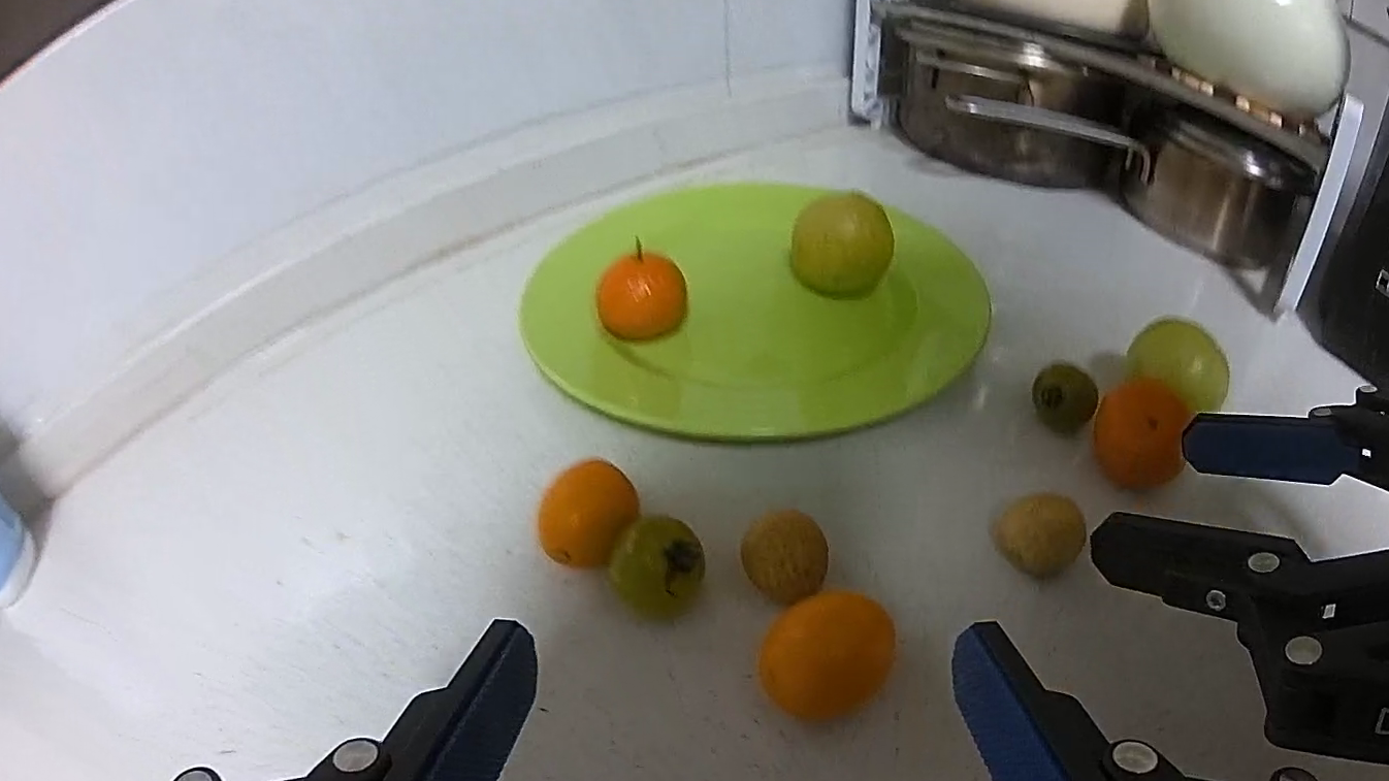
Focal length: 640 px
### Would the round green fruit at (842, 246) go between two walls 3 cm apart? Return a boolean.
false

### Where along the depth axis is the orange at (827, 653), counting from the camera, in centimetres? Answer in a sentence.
The orange at (827, 653) is at a depth of 15.2 cm.

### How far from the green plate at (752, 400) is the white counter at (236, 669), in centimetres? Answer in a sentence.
The segment joining the white counter at (236, 669) and the green plate at (752, 400) has a length of 22.2 cm.

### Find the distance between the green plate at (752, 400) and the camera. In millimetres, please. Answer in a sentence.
From the viewpoint of this photo, the green plate at (752, 400) is 234 mm away.

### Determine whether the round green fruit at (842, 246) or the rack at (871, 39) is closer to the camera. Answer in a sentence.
Depth-wise, of the round green fruit at (842, 246) and the rack at (871, 39), the nearer is the round green fruit.

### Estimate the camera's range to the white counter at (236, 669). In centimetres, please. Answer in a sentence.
The white counter at (236, 669) lies at roughly 16.6 cm from the camera.

